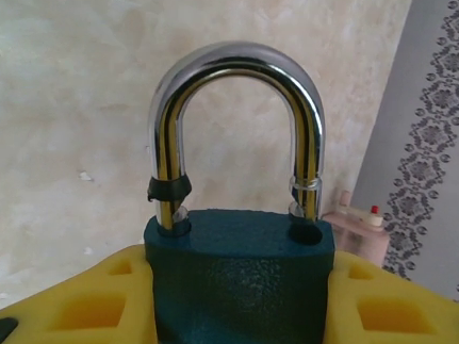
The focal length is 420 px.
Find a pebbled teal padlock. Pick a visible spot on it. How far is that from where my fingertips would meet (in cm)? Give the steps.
Where the fingertips would meet: pixel (240, 276), depth ≈ 9.4 cm
Pebbled teal padlock: pixel (240, 275), depth ≈ 7.3 cm
Ahead = object depth - fingertip depth = 7.3 - 9.4 = -2.1 cm
Right of the fingertips ≈ 0.0 cm
Down from the fingertips ≈ -0.8 cm
Straight-line distance = √(ahead² + right² + down²) = √((-2.1)² + 0.0² + (-0.8)²) = 2.2 cm
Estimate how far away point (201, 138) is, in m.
0.34
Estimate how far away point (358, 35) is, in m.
0.52
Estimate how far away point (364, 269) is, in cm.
8.1
